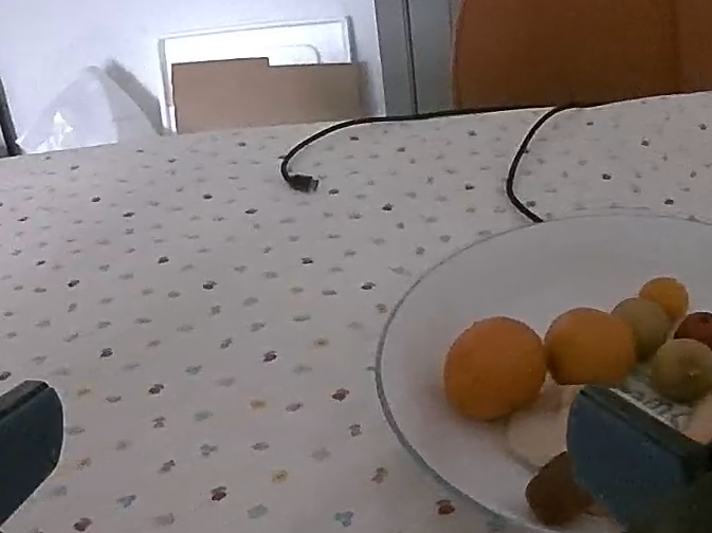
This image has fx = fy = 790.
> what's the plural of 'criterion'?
criteria
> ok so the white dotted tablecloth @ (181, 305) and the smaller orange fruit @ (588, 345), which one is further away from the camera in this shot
The white dotted tablecloth
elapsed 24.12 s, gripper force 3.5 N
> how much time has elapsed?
24.12 s
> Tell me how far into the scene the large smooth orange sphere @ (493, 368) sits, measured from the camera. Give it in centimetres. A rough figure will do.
29 centimetres
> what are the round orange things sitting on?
They're on a pale round plate or tray with a thin grey rim.
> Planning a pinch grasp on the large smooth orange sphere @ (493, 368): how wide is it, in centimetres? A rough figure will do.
4 centimetres
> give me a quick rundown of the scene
A table with a small multicoloured print on its pale cover holds a round dish of orange, greenish and brown round items on the right. A black cable runs along the far side, and dark gripper fingers show at the lower left and right. Behind the table are a white plastic bag, a piece of brown cardboard and an orange-brown panel.
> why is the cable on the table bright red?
It isn't red, the cable is black.
